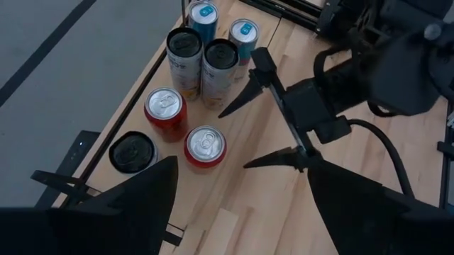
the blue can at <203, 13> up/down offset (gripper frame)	10.9 cm up
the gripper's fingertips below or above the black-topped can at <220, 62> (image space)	Below
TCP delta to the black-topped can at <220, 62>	2.4 cm to the left, 3.2 cm up, 26.5 cm forward
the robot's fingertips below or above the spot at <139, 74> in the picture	Below
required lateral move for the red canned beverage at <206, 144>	Left
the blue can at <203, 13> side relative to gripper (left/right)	Left
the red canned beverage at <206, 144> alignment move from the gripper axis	4.4 cm to the left, 8.0 cm down
